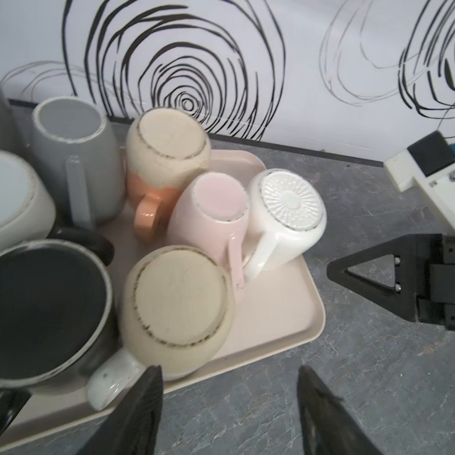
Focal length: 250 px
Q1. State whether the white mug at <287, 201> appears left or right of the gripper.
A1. right

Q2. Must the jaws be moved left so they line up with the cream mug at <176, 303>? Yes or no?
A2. yes

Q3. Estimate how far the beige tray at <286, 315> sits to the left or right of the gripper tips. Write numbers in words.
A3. three inches to the right

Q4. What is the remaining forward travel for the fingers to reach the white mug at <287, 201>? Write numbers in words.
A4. seven inches

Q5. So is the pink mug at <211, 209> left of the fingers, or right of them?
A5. left

